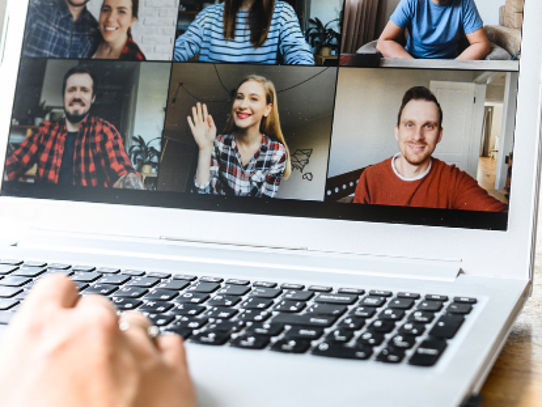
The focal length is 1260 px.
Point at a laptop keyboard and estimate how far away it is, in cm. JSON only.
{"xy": [199, 308], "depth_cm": 69.7}
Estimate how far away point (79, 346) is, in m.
0.588
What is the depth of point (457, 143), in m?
0.780
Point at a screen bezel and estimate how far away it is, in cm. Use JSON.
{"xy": [288, 229], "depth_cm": 79.7}
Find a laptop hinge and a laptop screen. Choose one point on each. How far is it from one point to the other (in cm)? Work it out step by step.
Laptop hinge: pixel (246, 254), depth ≈ 78.6 cm
Laptop screen: pixel (276, 67), depth ≈ 82.2 cm
Gap in the image plane ≈ 12.0 cm
Depth gap = 82.2 − 78.6 = 3.6 cm
Total distance = √(gap in the image plane² + depth gap²) = √(12.0² + 3.6²) = 12.5 cm
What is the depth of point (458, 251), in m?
0.763
